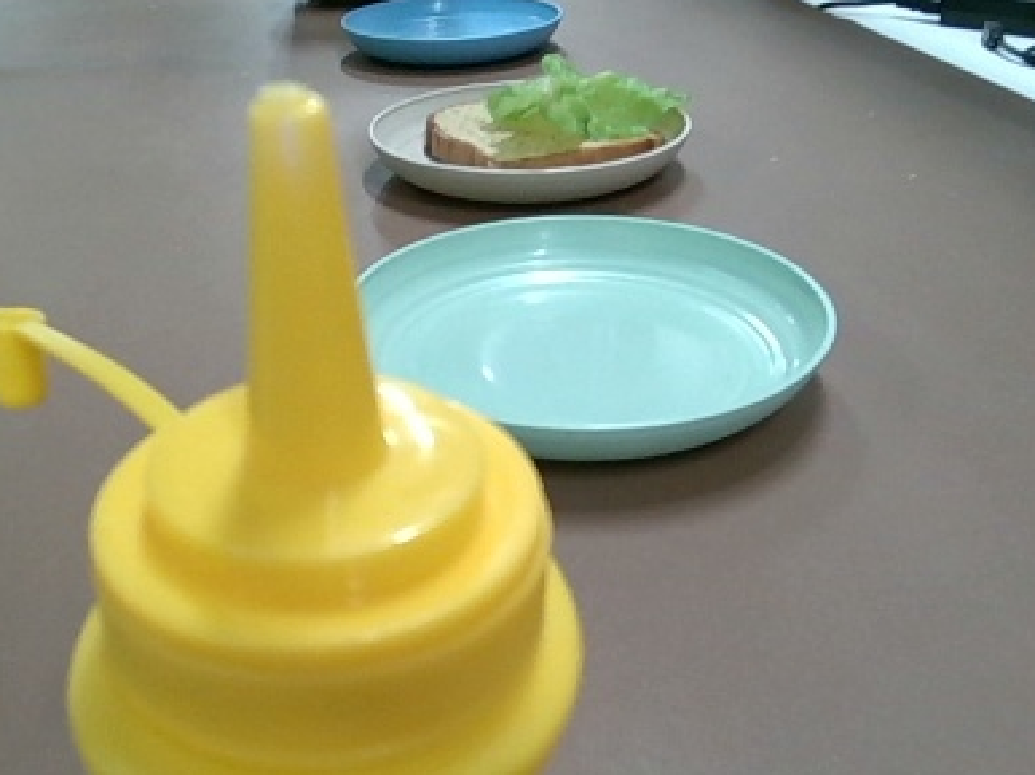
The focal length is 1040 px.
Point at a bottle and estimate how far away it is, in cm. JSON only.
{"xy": [317, 650], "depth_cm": 7.3}
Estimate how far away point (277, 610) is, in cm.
7.4
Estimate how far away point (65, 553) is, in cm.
34.3
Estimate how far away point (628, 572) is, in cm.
32.4
